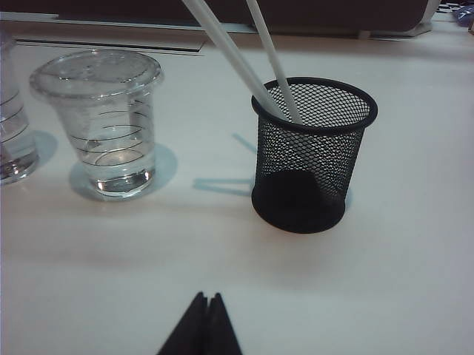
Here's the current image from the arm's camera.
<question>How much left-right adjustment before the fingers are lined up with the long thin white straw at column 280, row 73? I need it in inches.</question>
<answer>Something like 1.4 in to the right.</answer>
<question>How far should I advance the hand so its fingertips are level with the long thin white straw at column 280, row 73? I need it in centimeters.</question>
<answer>19.8 cm.</answer>
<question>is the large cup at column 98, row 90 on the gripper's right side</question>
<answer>No.</answer>
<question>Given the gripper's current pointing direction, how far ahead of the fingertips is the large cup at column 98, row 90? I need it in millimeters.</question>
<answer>171 mm from the fingertips.</answer>
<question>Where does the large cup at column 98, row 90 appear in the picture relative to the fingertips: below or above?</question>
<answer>In the picture, the large cup at column 98, row 90 is above the fingertips.</answer>
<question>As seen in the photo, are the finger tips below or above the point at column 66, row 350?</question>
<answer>In the photo, the finger tips are above the point at column 66, row 350.</answer>
